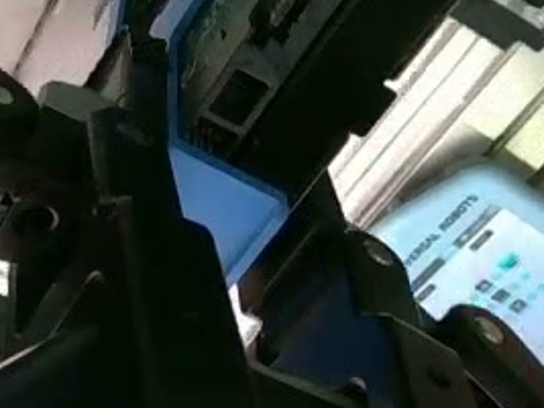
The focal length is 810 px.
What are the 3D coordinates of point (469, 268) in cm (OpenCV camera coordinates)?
(13.1, 4.3, 56.9)

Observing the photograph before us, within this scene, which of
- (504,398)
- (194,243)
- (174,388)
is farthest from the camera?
(504,398)

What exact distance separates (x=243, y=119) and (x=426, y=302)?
47.7 centimetres

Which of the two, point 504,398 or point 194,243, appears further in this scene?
point 504,398

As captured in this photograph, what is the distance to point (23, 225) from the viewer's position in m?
0.107

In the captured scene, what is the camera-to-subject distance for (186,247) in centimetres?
9.0

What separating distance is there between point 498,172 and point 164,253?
1.531 feet

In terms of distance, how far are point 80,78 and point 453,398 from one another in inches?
17.02

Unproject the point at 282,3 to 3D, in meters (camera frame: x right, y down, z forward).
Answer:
(0.001, -0.031, 0.125)

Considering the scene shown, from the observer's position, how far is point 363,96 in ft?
0.415

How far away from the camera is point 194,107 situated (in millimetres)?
130

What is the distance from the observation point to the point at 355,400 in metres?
0.102

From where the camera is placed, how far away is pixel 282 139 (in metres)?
0.130

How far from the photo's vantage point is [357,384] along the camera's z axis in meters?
0.104

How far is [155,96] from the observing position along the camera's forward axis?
0.415ft

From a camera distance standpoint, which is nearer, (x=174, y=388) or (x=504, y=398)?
(x=174, y=388)

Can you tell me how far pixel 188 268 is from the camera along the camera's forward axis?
0.287ft

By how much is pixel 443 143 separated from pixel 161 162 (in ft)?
1.518

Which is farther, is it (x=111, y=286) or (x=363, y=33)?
(x=363, y=33)

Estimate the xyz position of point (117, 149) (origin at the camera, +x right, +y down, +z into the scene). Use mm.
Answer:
(-20, -7, 105)

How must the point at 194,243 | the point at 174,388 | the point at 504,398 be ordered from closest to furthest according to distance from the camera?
the point at 174,388 < the point at 194,243 < the point at 504,398

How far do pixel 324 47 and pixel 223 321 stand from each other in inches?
2.11

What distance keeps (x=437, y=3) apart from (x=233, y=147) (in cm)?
3.8
